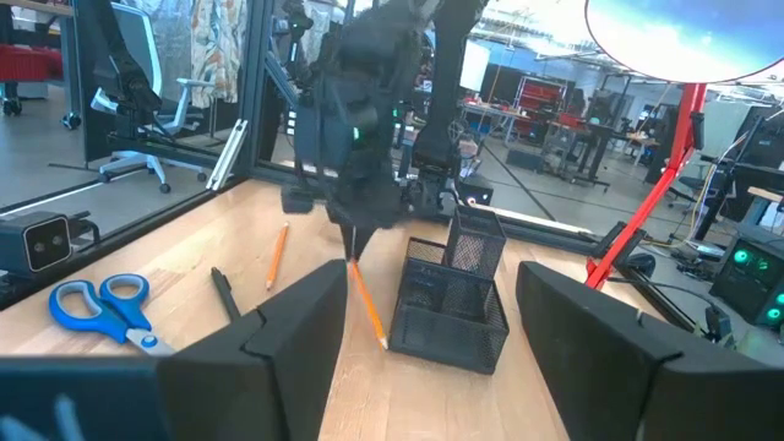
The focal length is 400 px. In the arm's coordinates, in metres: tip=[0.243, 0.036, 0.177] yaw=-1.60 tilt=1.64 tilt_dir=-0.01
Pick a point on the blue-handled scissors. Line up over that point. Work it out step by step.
Blue-handled scissors: pixel (118, 320)
Going straight down, the gripper lands: below the image
Gap right in the image ≈ -0.216 m
Gap up in the image ≈ 0.202 m
Image right, in the arm's axes = (cos(yaw), sin(yaw)) = (cos(-1.60), sin(-1.60)) = (-0.029, -1.000)
Image up, in the arm's axes = (-sin(yaw), cos(yaw)) = (1.000, -0.029)
Move = gap right × image right + gap up × image up = -0.216 × (-0.029, -1.000) + 0.202 × (1.000, -0.029) = (0.208, 0.210) m
Target = tip + move = (0.243, 0.036) + (0.208, 0.210) = (0.451, 0.246) m
Length of the move = √(0.208² + 0.210²) = 0.296 m
Lined up already (within 0.02 m)? 0.296 ≥ 0.02, so no
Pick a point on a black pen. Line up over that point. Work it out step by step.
Black pen: pixel (218, 279)
Going straight down, the gripper lands: below the image
Gap right in the image ≈ -0.167 m
Gap up in the image ≈ 0.293 m
Image right, in the arm's axes = (cos(yaw), sin(yaw)) = (cos(-1.60), sin(-1.60)) = (-0.029, -1.000)
Image up, in the arm's axes = (-sin(yaw), cos(yaw)) = (1.000, -0.029)
Move = gap right × image right + gap up × image up = -0.167 × (-0.029, -1.000) + 0.293 × (1.000, -0.029) = (0.298, 0.159) m
Target = tip + move = (0.243, 0.036) + (0.298, 0.159) = (0.541, 0.195) m
Length of the move = √(0.298² + 0.159²) = 0.338 m
Lined up already (within 0.02 m)? 0.338 ≥ 0.02, so no
